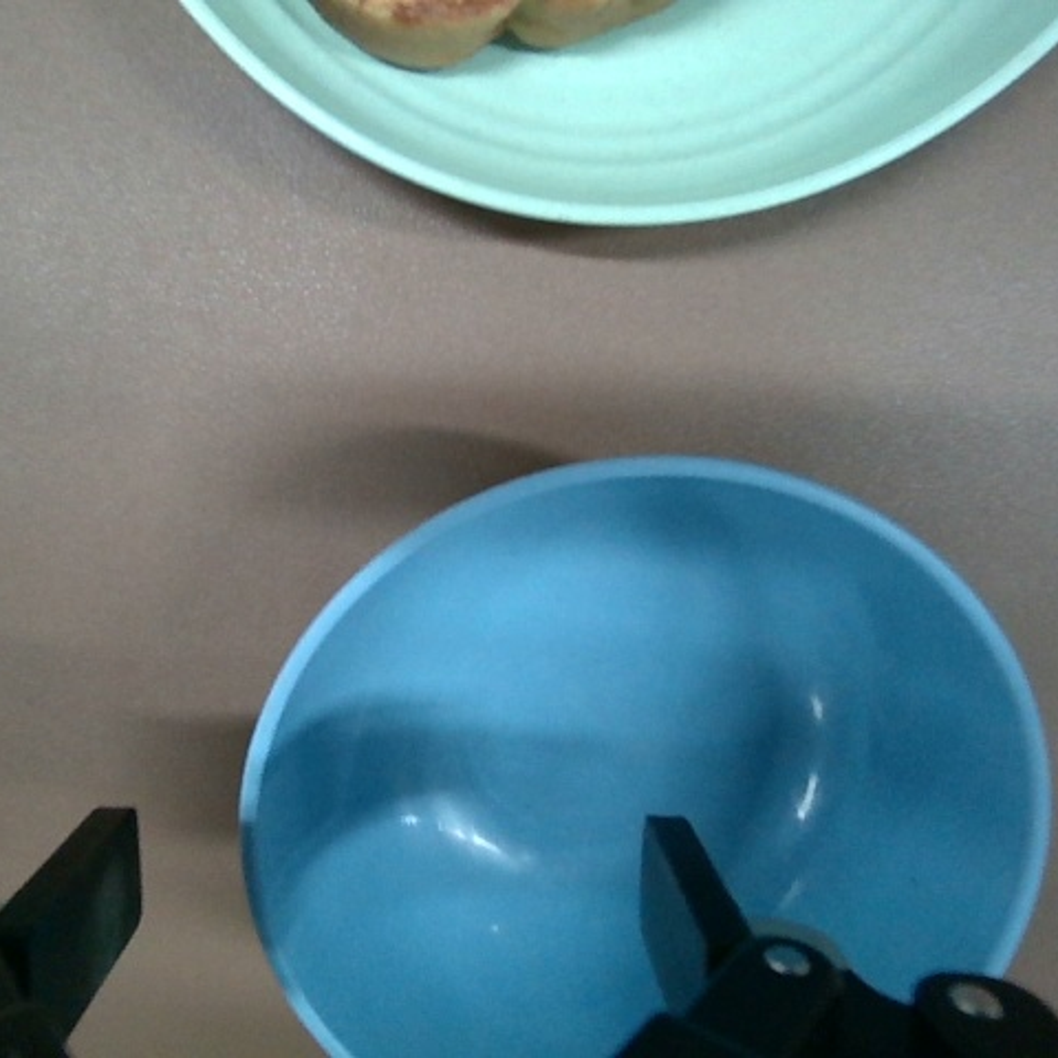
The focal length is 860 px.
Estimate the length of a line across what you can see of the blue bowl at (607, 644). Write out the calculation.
Actual span ≈ 13.1 cm
Edges: (243, 825), (1022, 678)
Span in pixels = √((1022 - 243)² + (825 - 678)²) = 793 px
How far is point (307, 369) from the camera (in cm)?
18.2
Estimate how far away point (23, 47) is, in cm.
16.9
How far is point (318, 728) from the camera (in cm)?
17.1
